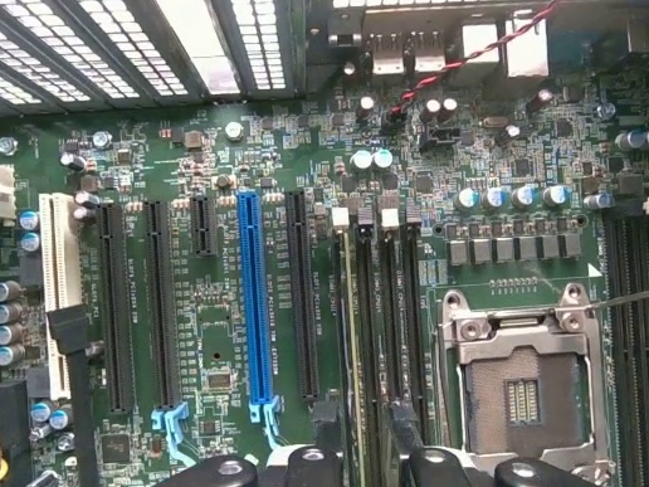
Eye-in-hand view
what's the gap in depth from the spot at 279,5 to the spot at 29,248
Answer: 6.6 cm
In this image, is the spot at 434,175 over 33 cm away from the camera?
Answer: no
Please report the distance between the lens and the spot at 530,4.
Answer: 19.2 cm
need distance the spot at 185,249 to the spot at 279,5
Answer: 11.6 cm
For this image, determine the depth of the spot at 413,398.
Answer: 21.8 cm
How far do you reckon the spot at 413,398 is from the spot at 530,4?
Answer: 16.9 cm
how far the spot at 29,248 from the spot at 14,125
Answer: 5.7 cm
